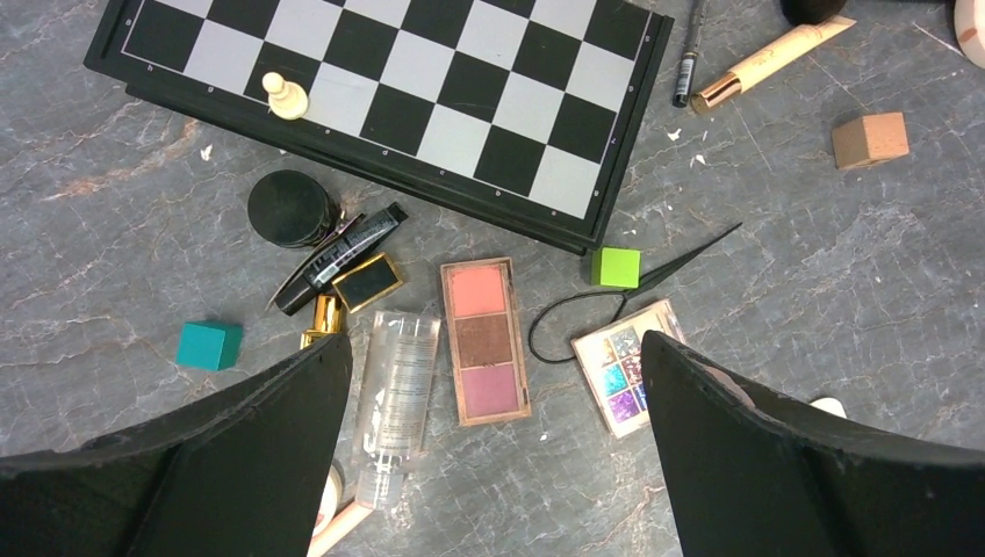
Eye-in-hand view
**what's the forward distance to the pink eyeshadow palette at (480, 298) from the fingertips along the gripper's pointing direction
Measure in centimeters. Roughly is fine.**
12 centimeters in the pointing direction.

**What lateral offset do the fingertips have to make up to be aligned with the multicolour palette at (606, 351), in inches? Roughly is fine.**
For the multicolour palette at (606, 351): 3 inches to the right.

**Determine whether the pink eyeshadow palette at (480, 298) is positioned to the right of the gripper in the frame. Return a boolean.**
False

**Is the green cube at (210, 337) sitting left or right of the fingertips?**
The answer is left.

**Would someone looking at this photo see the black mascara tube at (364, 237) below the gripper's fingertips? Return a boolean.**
False.

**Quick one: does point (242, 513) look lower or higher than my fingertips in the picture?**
In the picture, point (242, 513) appears lower than the fingertips.

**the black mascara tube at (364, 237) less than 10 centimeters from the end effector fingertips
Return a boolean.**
False

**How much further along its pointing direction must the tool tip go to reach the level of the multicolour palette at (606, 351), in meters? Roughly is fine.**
That'd be 0.09 meters.

